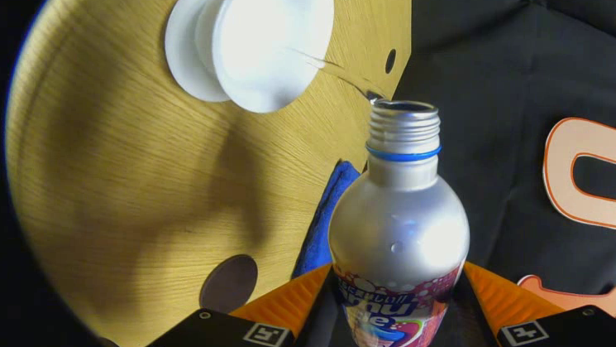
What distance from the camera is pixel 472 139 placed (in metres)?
0.418

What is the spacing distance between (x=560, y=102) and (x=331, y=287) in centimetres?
59.5

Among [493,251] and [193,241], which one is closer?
[193,241]

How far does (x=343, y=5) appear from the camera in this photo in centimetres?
23.7

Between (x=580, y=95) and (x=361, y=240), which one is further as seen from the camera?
(x=580, y=95)

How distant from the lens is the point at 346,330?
16.97 inches

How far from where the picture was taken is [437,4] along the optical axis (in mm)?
445

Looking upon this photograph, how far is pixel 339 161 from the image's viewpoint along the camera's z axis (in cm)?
39.5

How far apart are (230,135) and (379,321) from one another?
0.153 meters

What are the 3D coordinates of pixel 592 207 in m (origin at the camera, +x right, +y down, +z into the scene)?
(0.489, 0.094, 0.266)

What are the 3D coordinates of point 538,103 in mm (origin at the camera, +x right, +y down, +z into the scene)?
(457, -158, 369)

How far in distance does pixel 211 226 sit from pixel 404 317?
5.65 inches

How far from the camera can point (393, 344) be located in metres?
0.117

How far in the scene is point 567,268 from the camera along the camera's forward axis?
0.857ft

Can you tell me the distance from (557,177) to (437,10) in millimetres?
501

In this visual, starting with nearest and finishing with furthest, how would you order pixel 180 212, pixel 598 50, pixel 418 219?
pixel 418 219, pixel 180 212, pixel 598 50

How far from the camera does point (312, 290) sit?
0.113 meters

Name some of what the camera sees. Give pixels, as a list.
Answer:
- silver water bottle (398,239)
- teacup (273,34)
